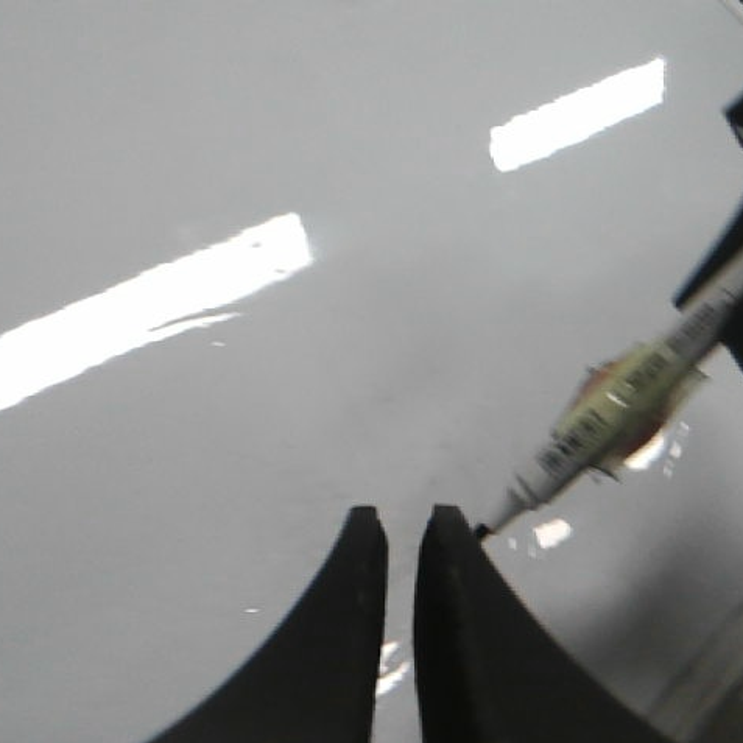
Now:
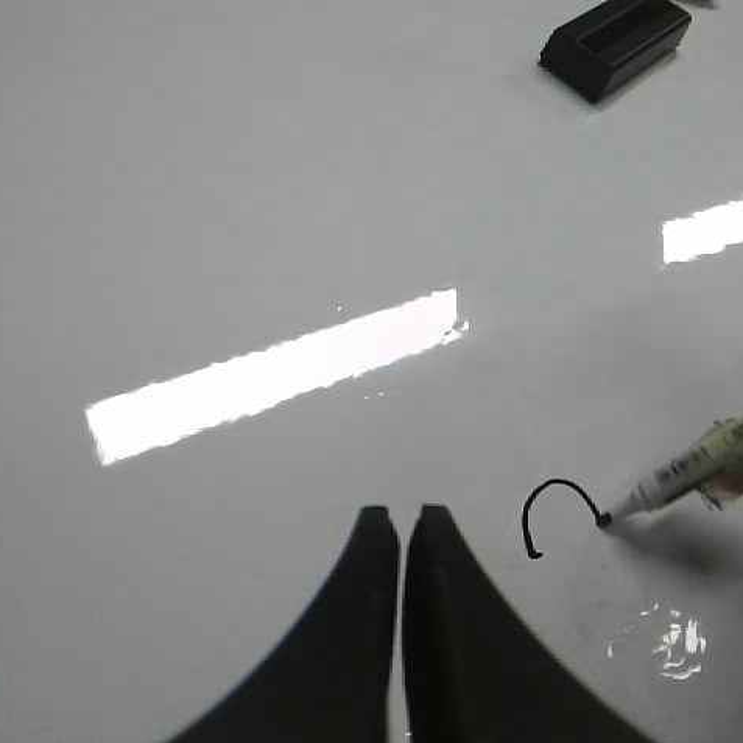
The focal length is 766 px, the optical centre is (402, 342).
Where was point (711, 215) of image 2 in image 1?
[538, 120]
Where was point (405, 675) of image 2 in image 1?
on the gripper
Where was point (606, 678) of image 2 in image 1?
hidden
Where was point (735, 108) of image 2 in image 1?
[552, 8]
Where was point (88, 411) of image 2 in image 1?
out of view
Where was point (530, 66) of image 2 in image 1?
out of view
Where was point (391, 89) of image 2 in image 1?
out of view
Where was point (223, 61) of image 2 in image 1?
out of view
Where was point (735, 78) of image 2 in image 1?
out of view
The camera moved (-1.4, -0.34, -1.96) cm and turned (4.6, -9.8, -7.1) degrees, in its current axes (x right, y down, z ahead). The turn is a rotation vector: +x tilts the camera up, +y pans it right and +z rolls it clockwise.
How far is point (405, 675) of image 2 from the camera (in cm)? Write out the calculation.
In image 1: it moves with the camera, so can't triangulate
Depth by eye ≈ 10.0 cm
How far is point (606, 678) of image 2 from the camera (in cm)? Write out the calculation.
In image 1: hidden, so can't triangulate
Depth by eye ≈ 30.1 cm
